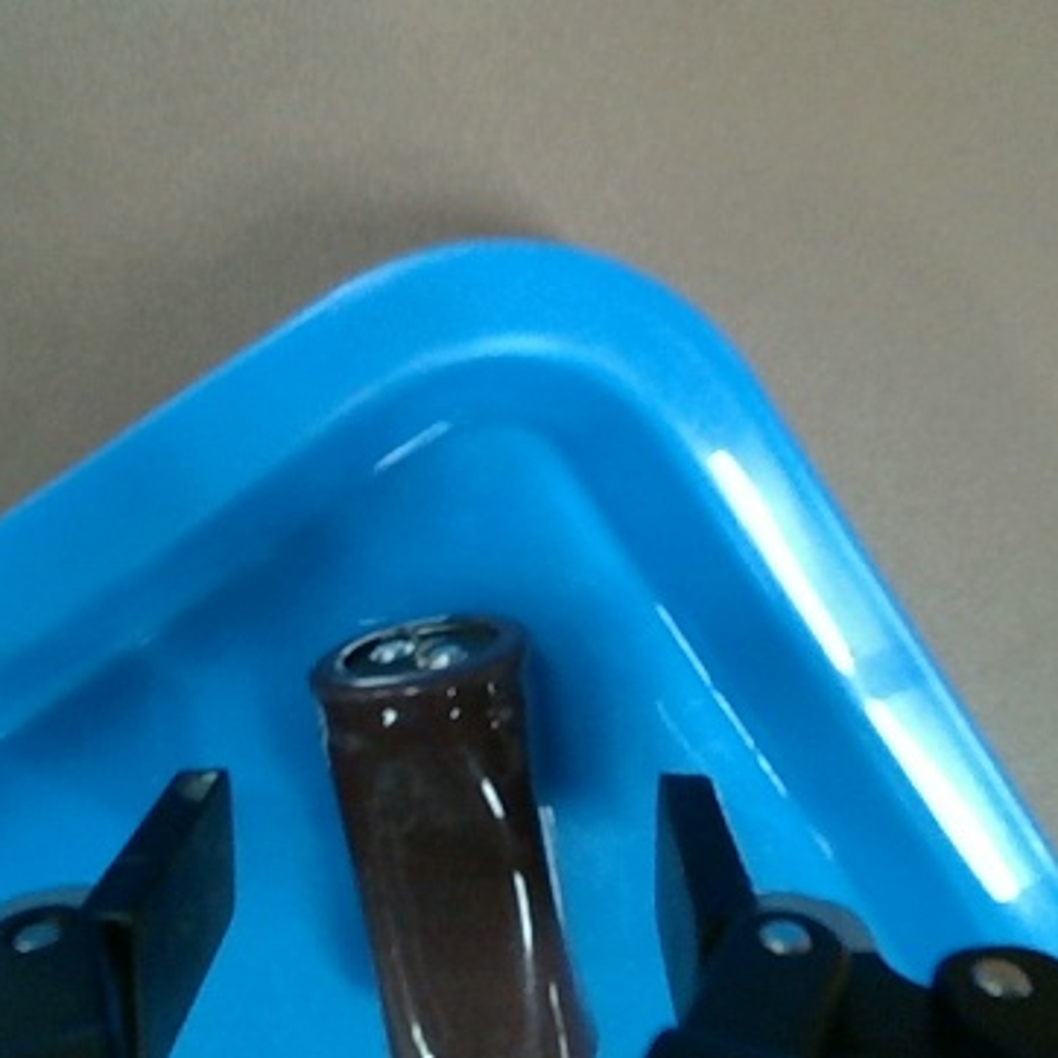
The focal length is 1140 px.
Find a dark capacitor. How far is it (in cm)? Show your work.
Location: (451, 872)
Edges: (356, 891), (547, 859)
Size in the image = sqrt((547 - 356)^2 + (891 - 859)^2) = 194 px
Actual size ≈ 2.4 cm
Depth = focal length * actual size / size in the image = 1140 * 2.4 / 194 = 14.1 cm
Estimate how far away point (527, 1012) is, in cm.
14.2
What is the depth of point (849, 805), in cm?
15.7
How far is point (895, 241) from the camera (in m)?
0.170
